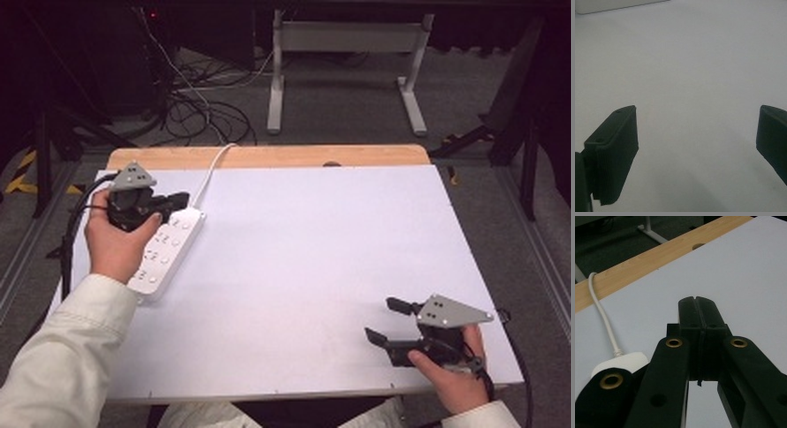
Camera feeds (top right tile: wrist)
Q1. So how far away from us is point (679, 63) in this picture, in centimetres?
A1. 24.1

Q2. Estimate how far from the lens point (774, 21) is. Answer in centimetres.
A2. 32.2

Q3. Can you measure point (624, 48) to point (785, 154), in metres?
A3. 0.246

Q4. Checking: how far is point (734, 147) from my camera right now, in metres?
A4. 0.154

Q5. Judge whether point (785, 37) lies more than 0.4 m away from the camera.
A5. No.

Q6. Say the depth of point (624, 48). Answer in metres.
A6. 0.269

